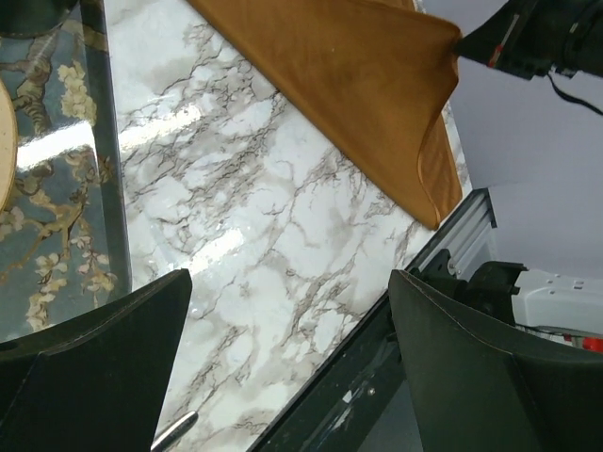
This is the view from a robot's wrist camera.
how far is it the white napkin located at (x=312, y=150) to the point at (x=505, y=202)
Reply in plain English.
The camera can't see the white napkin from here.

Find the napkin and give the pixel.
(x=349, y=75)

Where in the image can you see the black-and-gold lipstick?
I can't answer that: there isn't a black-and-gold lipstick in the photo.

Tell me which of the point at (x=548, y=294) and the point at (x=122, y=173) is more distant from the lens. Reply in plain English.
Probably the point at (x=548, y=294).

